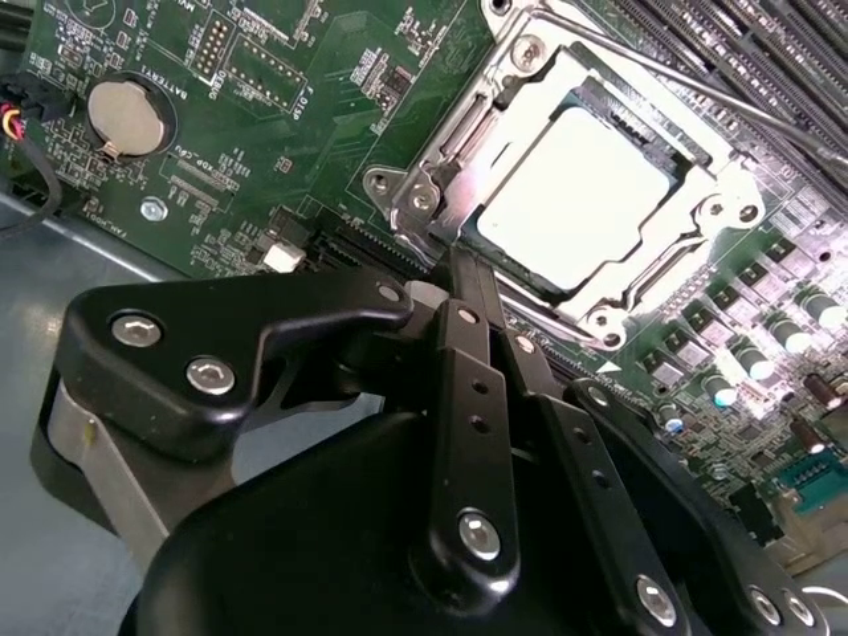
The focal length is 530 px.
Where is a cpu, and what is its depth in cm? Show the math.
Position in the image: (584, 200)
Endpoints: (527, 268), (627, 139)
Span in the image = √((627 − 527)² + (268 − 139)²) = 163 px
Actual span ≈ 4.4 cm
Depth = focal length × actual span / span in the image = 530 × 4.4 / 163 = 14.3 cm
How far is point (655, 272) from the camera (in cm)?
16.0
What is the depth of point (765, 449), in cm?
20.5
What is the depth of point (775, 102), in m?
0.137
